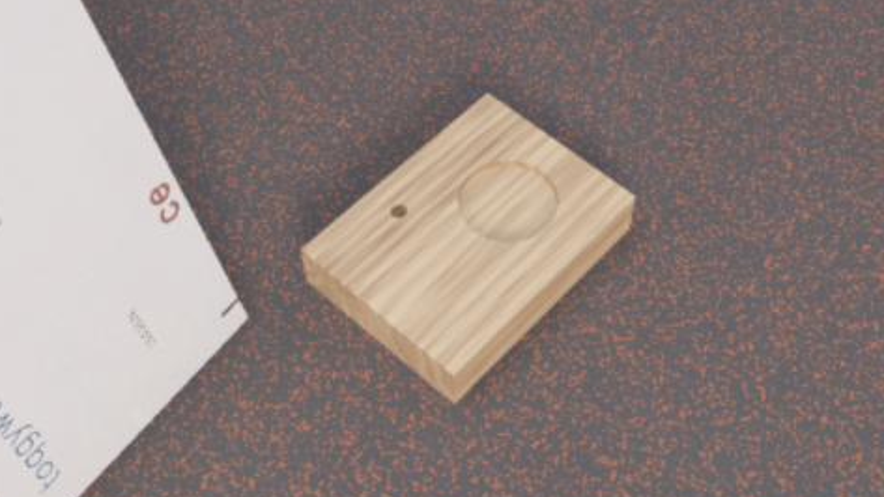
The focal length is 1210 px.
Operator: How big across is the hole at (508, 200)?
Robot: approximately 3.4 cm
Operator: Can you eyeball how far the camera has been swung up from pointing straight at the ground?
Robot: approximately 33°
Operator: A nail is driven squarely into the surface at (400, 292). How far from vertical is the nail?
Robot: approximately 0°
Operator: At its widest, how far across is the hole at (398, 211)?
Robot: approximately 0.6 cm
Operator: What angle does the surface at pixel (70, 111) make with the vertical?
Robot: approximately 13°
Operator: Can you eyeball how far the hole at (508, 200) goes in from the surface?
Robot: approximately 0.4 cm
